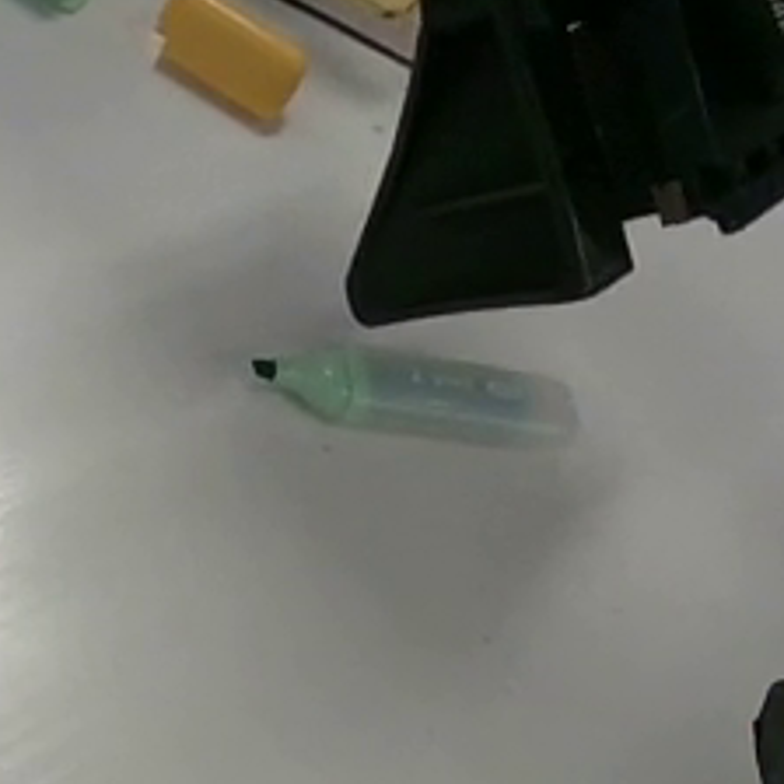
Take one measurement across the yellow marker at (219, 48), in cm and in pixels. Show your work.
True span ≈ 4.4 cm
Opposite edges: (163, 16), (296, 93)
Span in pixels = √((296 − 163)² + (93 − 16)²) = 154 px
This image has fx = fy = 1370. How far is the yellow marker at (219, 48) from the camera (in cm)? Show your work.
Depth = focal length × true span ÷ span in pixels = 1370 × 4.4 ÷ 154 = 39.1 cm
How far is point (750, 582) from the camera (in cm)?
42.9
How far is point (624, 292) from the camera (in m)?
0.463
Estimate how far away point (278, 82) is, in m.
0.403
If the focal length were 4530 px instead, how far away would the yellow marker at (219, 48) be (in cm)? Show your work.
Depth = focal length × true span ÷ span in pixels = 4530 × 4.4 ÷ 154 = 129.4 cm
